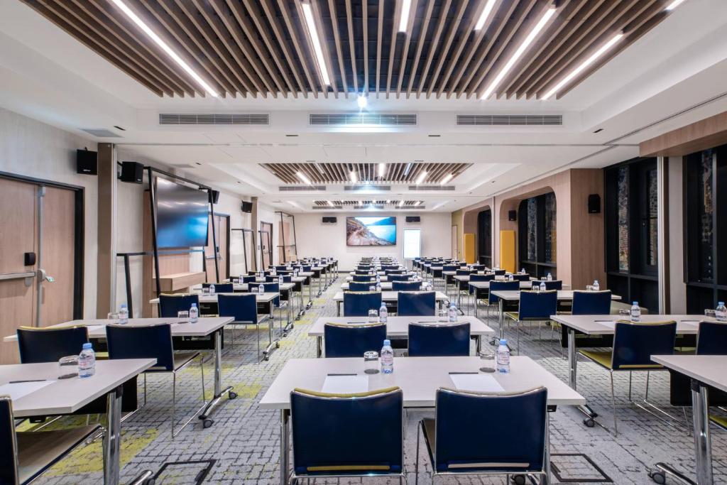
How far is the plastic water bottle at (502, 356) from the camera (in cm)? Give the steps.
Opposite edges: (503, 338), (503, 373)
True size ≈ 21.2 cm
Size in pixels = 373 − 338 = 35 px
Focal length ≈ 370 px
Depth = focal length × true size ÷ size in pixels = 370 × 21.2 ÷ 35 = 224.1 cm
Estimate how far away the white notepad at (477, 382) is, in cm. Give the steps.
Opposite edges: (449, 375), (504, 391)
True size ≈ 32.3 cm
Size in pixels = √((504 − 449)² + (391 − 375)²) = 57 px
Depth = focal length × true size ÷ size in pixels = 370 × 32.3 ÷ 57 = 209.7 cm
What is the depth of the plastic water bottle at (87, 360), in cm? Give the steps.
Opposite edges: (86, 342), (86, 377)
True size ≈ 20.8 cm
Size in pixels = 377 − 342 = 35 px
Depth = focal length × true size ÷ size in pixels = 370 × 20.8 ÷ 35 = 219.9 cm
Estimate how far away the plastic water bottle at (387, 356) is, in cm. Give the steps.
Opposite edges: (386, 339), (386, 374)
True size ≈ 21.7 cm
Size in pixels = 374 − 339 = 35 px
Depth = focal length × true size ÷ size in pixels = 370 × 21.7 ÷ 35 = 229.4 cm
